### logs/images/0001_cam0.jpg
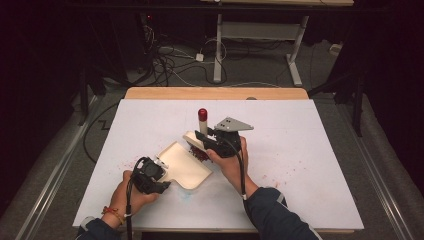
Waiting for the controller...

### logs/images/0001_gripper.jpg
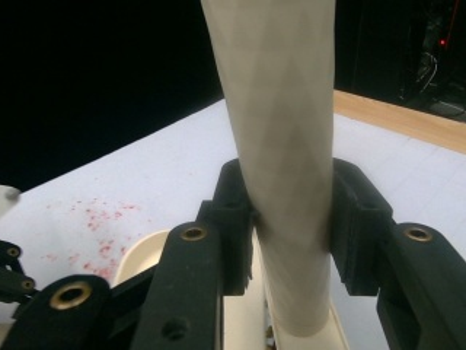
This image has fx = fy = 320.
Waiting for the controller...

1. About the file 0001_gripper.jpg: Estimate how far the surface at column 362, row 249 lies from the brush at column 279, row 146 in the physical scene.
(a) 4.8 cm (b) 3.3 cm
(b)
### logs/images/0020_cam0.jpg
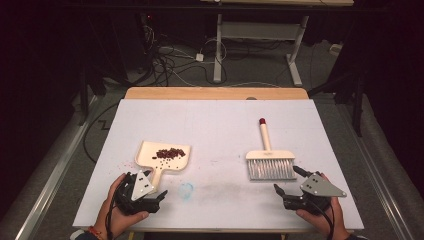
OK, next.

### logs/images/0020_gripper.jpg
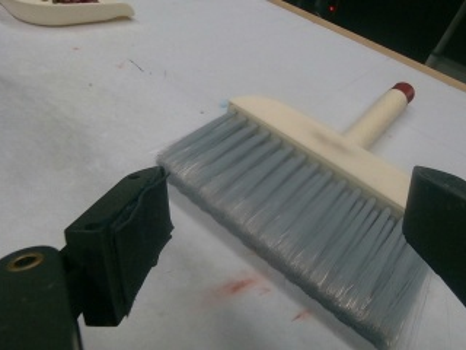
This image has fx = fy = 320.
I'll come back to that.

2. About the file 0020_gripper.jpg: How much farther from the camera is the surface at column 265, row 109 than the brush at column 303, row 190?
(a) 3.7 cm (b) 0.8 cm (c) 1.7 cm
(a)
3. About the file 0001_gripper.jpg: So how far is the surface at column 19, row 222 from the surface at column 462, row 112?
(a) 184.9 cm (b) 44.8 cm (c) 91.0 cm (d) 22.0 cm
(a)
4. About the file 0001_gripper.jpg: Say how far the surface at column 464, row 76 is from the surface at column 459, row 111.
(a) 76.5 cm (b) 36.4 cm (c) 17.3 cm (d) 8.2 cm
(c)
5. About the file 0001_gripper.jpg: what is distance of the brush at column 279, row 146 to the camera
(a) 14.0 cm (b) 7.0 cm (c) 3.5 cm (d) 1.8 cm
(b)
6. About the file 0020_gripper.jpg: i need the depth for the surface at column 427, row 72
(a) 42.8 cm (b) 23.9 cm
(a)
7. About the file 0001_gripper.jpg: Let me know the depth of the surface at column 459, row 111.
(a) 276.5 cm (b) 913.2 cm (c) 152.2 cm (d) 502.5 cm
(c)
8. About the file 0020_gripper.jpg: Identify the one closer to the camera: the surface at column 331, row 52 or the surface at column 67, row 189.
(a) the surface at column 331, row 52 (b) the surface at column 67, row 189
(b)
